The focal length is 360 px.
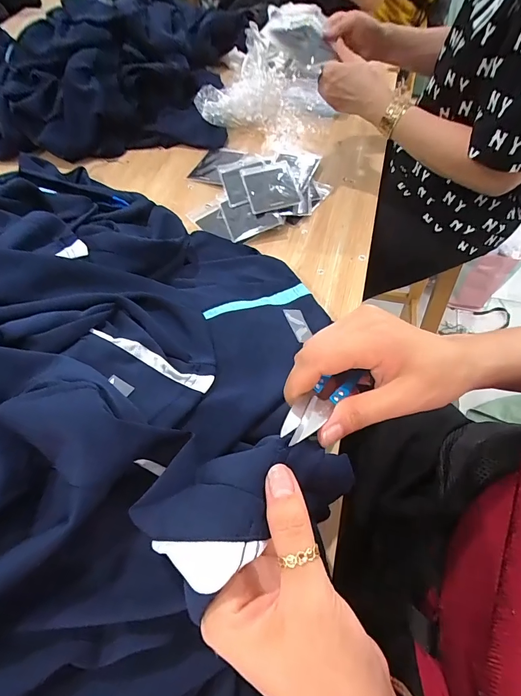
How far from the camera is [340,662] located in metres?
0.137

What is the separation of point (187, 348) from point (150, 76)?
2.160 ft

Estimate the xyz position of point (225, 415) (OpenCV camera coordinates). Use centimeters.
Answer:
(-3.4, 6.6, 34.7)

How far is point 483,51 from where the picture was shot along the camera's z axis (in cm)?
45.2

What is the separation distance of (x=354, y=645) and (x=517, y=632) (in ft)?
0.284

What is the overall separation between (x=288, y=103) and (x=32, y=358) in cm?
78.5

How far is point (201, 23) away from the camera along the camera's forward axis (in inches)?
34.43

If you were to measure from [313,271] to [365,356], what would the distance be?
1.288ft

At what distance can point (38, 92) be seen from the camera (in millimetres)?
688

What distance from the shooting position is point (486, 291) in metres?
1.368

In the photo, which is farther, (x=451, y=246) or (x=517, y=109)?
(x=451, y=246)

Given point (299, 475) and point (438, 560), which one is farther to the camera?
point (438, 560)

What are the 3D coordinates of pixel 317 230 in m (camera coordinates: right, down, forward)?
(0.099, -0.204, 0.621)

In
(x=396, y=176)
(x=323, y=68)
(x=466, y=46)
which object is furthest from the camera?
(x=396, y=176)

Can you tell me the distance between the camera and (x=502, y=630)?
6.81 inches

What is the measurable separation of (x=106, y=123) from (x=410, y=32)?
23.00 inches

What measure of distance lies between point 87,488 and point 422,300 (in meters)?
1.201

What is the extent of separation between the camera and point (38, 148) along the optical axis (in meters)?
0.716

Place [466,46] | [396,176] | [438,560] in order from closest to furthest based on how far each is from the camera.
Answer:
[438,560] < [466,46] < [396,176]

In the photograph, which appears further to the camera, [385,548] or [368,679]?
[385,548]

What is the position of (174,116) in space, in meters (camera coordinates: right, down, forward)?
(-0.176, -0.476, 0.737)

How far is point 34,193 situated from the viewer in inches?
17.70

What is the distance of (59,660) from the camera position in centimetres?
23.5
